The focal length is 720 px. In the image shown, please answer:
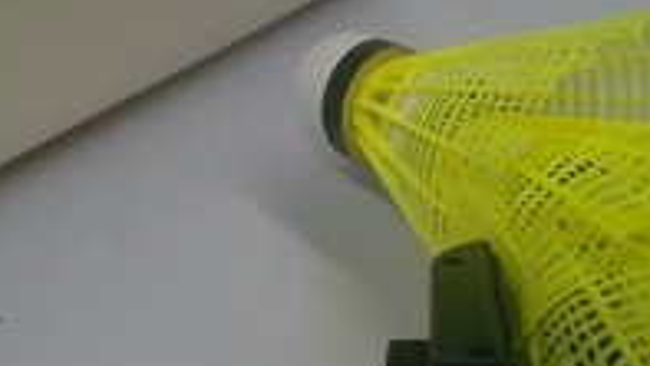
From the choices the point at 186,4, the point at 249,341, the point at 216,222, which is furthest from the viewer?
the point at 186,4

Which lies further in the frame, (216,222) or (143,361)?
(216,222)

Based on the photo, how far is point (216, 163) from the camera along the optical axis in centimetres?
19.0

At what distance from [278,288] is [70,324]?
0.043 metres

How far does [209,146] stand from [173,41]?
1.14 inches

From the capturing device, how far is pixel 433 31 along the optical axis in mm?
220

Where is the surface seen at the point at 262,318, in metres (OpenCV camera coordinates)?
(-0.013, 0.029, 0.154)

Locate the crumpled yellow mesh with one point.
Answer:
(615,173)

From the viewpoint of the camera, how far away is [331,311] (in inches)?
6.01

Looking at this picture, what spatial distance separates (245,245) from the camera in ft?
0.555

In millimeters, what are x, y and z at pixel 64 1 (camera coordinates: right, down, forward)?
(-56, -39, 175)

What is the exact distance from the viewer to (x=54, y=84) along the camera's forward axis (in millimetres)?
184

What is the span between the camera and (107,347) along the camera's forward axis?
0.507 ft

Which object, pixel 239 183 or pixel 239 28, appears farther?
pixel 239 28

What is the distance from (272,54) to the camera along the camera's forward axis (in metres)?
0.219

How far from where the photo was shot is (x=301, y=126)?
7.70 inches
